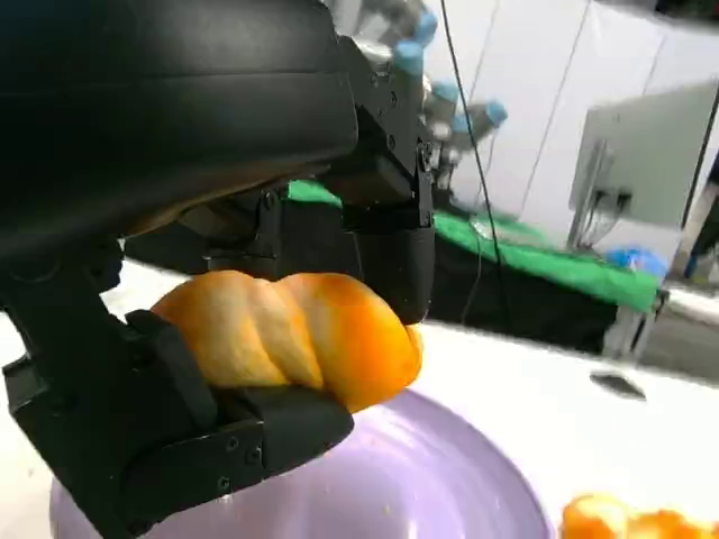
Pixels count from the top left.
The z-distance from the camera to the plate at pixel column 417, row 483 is 23.0 cm.
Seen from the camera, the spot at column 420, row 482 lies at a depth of 23.1 cm.
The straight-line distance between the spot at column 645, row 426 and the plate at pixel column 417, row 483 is 27.8 cm.
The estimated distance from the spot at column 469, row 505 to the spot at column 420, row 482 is 2.7 cm.
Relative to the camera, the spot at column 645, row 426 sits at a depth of 39.2 cm.
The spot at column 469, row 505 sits 21.8 cm from the camera.
